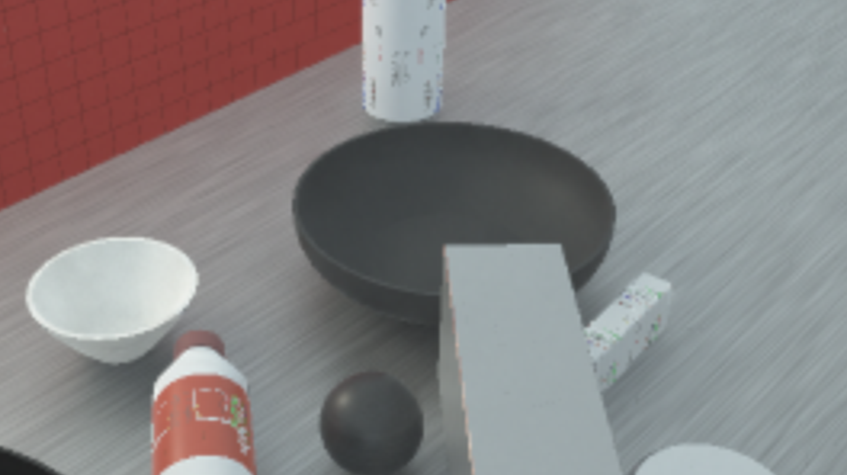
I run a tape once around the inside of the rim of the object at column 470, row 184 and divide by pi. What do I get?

0.20 metres

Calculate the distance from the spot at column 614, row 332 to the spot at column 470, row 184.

0.20 metres

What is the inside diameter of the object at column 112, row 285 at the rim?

0.10 metres

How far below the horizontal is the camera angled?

35°

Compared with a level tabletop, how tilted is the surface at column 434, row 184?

33°

